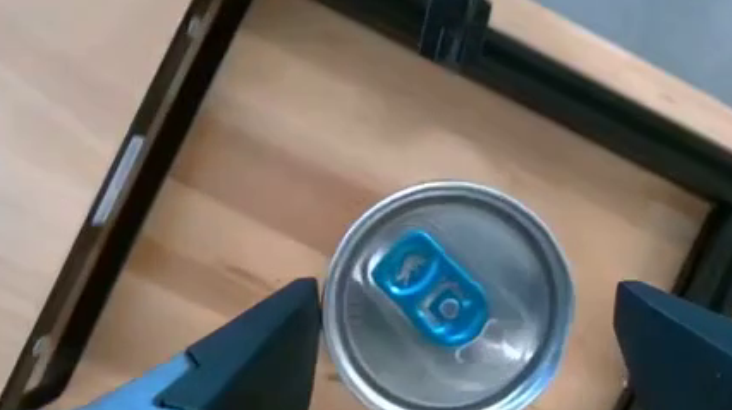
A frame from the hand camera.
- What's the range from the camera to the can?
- 12 centimetres
